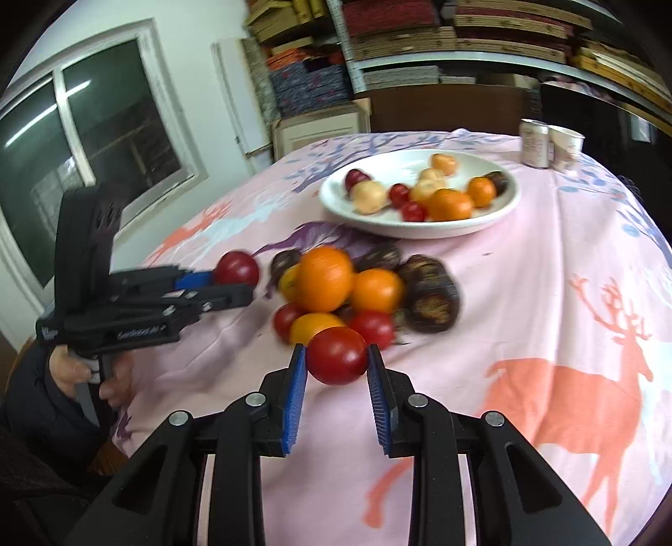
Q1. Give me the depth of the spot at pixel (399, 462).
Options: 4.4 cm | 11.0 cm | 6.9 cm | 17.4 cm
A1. 11.0 cm

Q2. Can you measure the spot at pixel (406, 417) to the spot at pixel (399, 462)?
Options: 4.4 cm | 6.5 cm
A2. 6.5 cm

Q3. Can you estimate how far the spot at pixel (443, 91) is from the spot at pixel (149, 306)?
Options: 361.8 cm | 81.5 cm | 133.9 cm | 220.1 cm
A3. 133.9 cm

